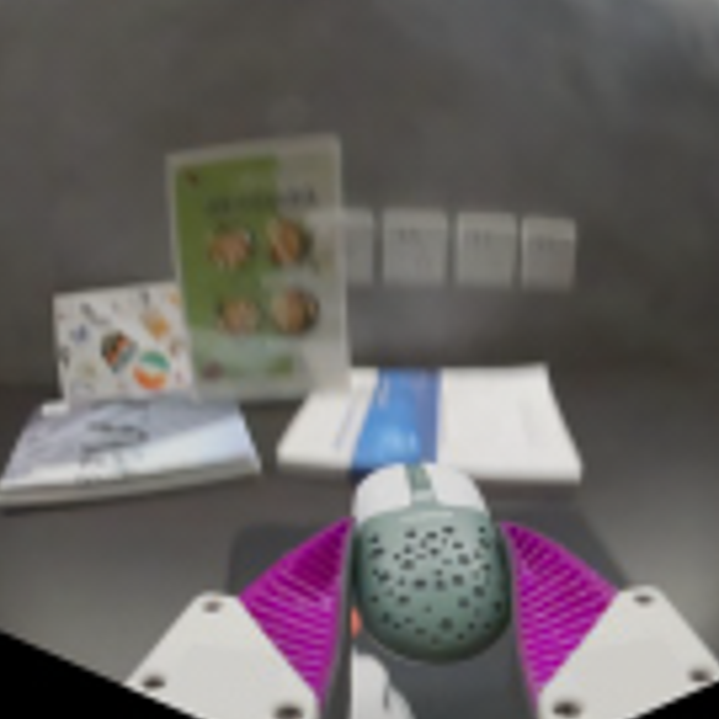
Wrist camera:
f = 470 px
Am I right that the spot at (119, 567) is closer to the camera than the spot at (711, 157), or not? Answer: Yes.
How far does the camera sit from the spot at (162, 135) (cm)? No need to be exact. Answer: 55 centimeters.
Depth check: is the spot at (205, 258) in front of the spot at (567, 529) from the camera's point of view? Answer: No.
